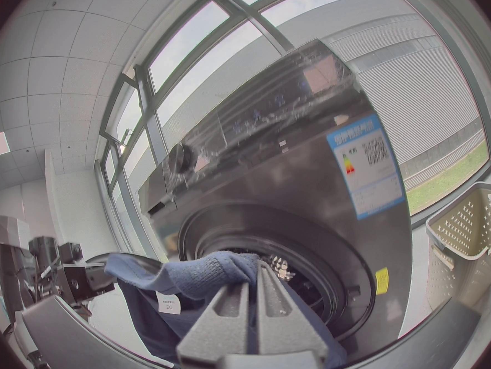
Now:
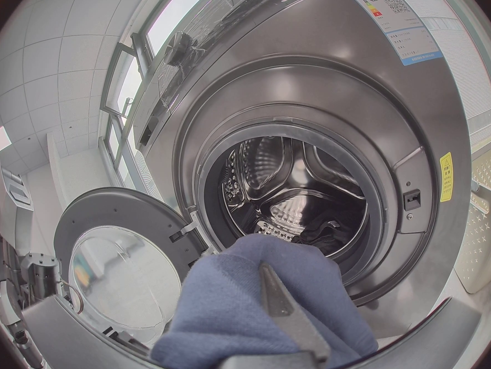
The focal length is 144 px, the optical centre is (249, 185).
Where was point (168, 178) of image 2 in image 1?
[173, 247]
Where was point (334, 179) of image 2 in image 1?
hidden
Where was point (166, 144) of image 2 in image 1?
[172, 225]
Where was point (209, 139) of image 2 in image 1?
[210, 236]
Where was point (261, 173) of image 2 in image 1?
hidden
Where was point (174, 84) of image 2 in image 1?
[179, 188]
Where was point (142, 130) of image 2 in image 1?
[149, 206]
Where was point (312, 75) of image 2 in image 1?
[284, 221]
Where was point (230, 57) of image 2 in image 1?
[225, 190]
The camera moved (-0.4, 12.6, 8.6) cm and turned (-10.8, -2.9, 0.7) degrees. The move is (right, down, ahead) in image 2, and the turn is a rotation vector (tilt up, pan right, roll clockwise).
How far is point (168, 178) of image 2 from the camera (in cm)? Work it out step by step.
Same point in image 1: (173, 247)
Lens distortion: too large to triangulate
Depth by eye ≈ 31.6 cm
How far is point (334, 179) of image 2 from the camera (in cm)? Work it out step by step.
Same point in image 1: hidden, so can't triangulate
Depth by eye ≈ 40.2 cm
